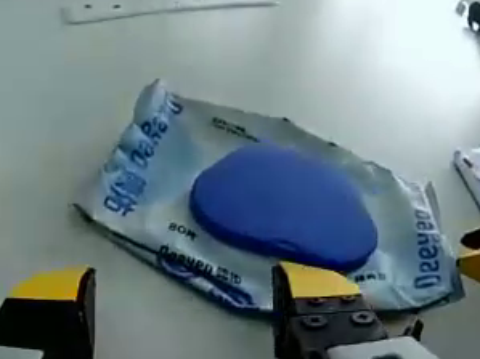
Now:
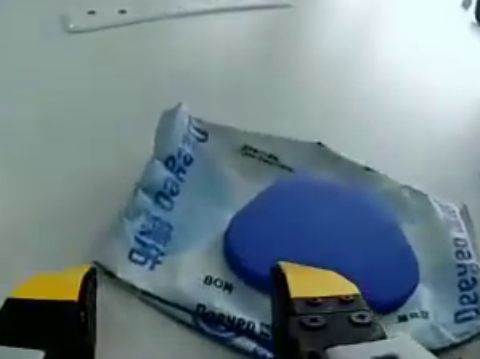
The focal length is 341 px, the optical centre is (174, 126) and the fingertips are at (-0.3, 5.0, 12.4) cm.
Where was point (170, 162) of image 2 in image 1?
[145, 127]
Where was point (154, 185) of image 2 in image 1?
[131, 144]
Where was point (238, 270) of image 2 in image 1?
[202, 221]
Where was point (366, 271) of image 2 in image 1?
[322, 234]
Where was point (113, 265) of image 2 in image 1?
[90, 208]
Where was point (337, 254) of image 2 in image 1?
[296, 217]
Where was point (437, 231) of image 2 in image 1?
[399, 204]
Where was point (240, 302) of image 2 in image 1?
[200, 247]
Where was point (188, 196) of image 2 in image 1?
[162, 158]
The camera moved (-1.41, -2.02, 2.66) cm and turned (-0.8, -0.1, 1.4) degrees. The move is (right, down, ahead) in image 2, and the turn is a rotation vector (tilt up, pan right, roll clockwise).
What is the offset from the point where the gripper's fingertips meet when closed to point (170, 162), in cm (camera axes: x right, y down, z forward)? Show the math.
Match in image 1: (145, 127)
Lens distortion: small
With the camera's turn undone = (145, 127) rotated by (0.8, 0.1, -1.4) degrees = (146, 123)
Disparity in y = 123 - 162 = -39 px
Pixels from centre = 123 - 126 = -3 px
Depth = (focal length × move down - pixels from centre × move ahead) / disparity = (341 × (-2.02) - (-3) × 2.66) / (-39) = (-688.82 - (-7.98)) / (-39) = -680.84 / (-39) = 17.5 cm
Right of the camera = (x - centre x) × depth / focal length = (170 - 174) × 17.5 / 341 = -0.2 cm
Down from the camera = (y - centre y) × depth / focal length = (162 - 126) × 17.5 / 341 = 1.8 cm
Offset = (right, down, depth) - fingertips = (-0.2, 1.8, 17.5) - (-0.3, 5.0, 12.4) = (0.1, -3.2, 5.1) cm
Would the fingertips close on that exact spot? no
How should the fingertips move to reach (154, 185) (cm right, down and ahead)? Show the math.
Match in image 1: (131, 144)
Lens distortion: small
With the camera's turn undone = (131, 144) rotated by (0.8, 0.1, -1.4) degrees = (132, 140)
Disparity in y = 140 - 185 = -45 px
Pixels from centre = 140 - 126 = 14 px
Depth = (focal length × move down - pixels from centre × move ahead) / disparity = (341 × (-2.02) - 14 × 2.66) / (-45) = (-688.82 - 37.24) / (-45) = -726.06 / (-45) = 16.1 cm
Right of the camera = (x - centre x) × depth / focal length = (154 - 174) × 16.1 / 341 = -0.9 cm
Down from the camera = (y - centre y) × depth / focal length = (185 - 126) × 16.1 / 341 = 2.8 cm
Offset = (right, down, depth) - fingertips = (-0.9, 2.8, 16.1) - (-0.3, 5.0, 12.4) = (-0.6, -2.2, 3.7) cm
Would the fingertips close on that exact spot? no
